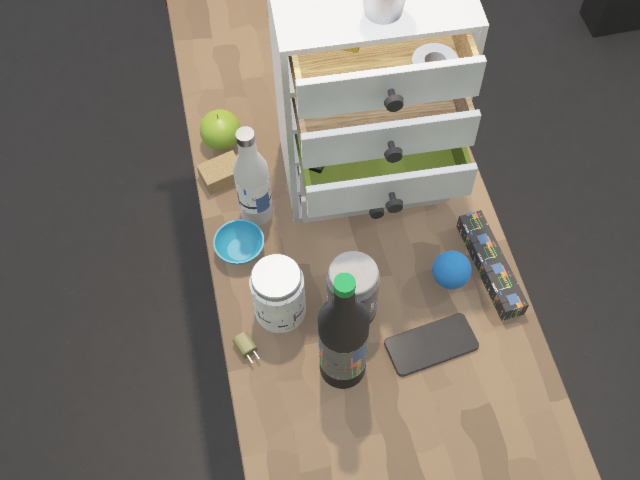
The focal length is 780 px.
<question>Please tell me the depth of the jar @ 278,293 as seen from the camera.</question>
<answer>1.21 m</answer>
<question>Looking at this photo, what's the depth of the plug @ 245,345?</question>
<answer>1.29 m</answer>
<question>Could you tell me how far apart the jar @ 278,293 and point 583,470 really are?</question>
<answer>0.54 m</answer>
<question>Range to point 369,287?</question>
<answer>1.21 m</answer>
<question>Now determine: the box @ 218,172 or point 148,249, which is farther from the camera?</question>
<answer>point 148,249</answer>
